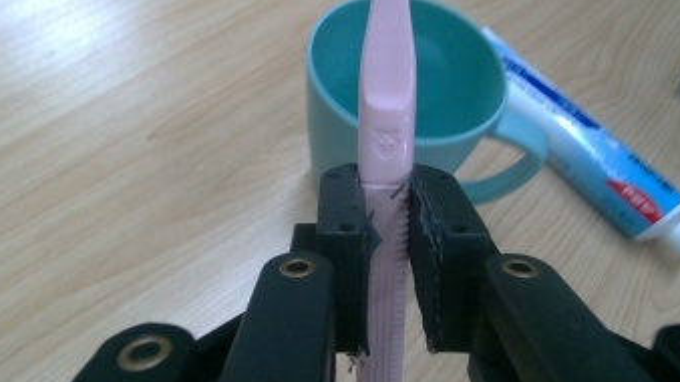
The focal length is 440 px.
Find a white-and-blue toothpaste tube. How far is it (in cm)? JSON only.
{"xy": [614, 179], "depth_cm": 26.4}
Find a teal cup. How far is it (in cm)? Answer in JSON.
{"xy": [463, 111], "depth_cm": 21.9}
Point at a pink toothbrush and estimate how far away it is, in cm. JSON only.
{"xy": [387, 77], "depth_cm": 9.4}
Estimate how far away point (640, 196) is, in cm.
25.7
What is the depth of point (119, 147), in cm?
25.8
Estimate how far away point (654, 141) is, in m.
0.32
